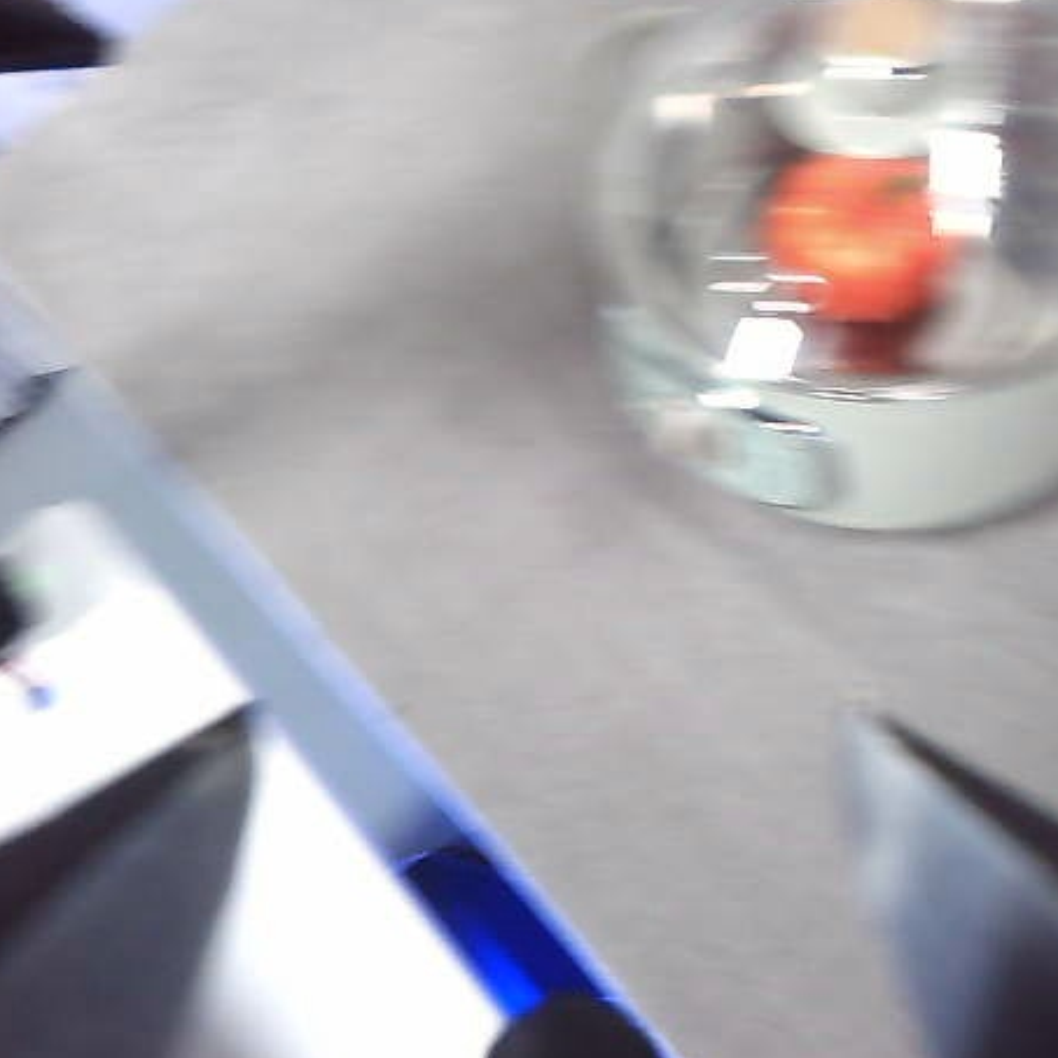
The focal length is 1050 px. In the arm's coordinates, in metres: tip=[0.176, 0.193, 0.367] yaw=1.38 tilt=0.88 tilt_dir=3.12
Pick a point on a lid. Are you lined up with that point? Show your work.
Lid: pixel (891, 178)
Where the gripper would land if lowered straight down: (709, 985)
Gap right in the image ~ 0.103 m
Gap up in the image ~ 0.305 m
Image right, in the arm's axes = (cos(yaw), sin(yaw)) = (cos(1.38), sin(1.38)) = (0.190, 0.982)
Image up, in the arm's axes = (-sin(yaw), cos(yaw)) = (-0.982, 0.190)
Move = gap right * image right + gap up * image up = 0.103 * (0.190, 0.982) + 0.305 * (-0.982, 0.190) = (-0.280, 0.159) m
New position = tip + move = (0.176, 0.193) + (-0.280, 0.159) = (-0.104, 0.352) m
Length of the move = sqrt((-0.280)**2 + 0.159**2) = 0.322 m
Lined up (within 0.02 m)? 0.322 >= 0.02, so no
